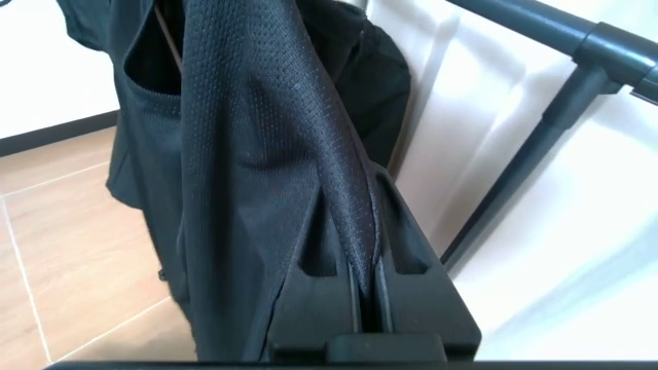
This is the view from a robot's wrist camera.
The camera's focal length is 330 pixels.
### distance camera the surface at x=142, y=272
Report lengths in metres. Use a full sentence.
The range from the camera to the surface at x=142, y=272 is 1.162 meters.

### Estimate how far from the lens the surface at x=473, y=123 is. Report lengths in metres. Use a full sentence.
The image puts the surface at x=473, y=123 at a depth of 0.514 meters.

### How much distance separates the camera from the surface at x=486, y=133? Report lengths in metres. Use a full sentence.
Judging by eye, the surface at x=486, y=133 is 0.522 meters from the camera.

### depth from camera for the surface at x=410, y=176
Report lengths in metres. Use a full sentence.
The depth of the surface at x=410, y=176 is 0.608 meters.

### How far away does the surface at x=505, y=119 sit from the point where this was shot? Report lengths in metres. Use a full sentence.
Judging by eye, the surface at x=505, y=119 is 0.494 meters from the camera.

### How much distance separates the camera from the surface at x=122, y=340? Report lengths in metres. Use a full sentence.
The range from the camera to the surface at x=122, y=340 is 1.015 meters.

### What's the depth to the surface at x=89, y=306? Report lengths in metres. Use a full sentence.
Looking through the camera, the surface at x=89, y=306 is about 1.060 meters away.

